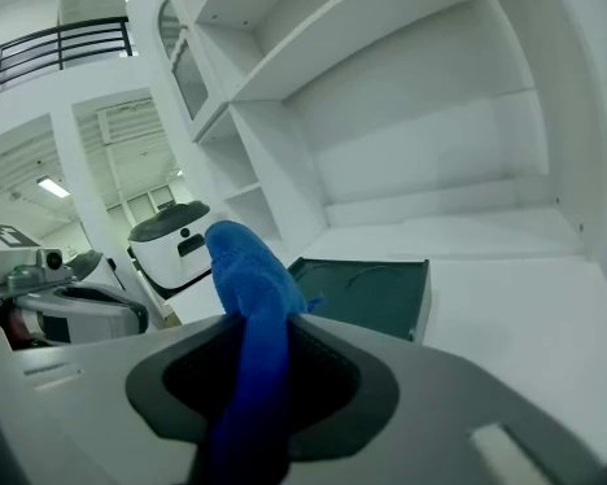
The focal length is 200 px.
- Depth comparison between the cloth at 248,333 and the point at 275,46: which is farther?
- The point at 275,46.
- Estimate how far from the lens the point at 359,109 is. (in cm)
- 50.1 cm.
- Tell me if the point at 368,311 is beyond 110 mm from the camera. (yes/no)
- Yes.
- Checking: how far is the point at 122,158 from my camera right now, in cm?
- 244.2 cm.
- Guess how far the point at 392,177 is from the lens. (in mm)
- 559 mm.
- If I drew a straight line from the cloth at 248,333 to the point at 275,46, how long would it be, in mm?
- 815 mm.
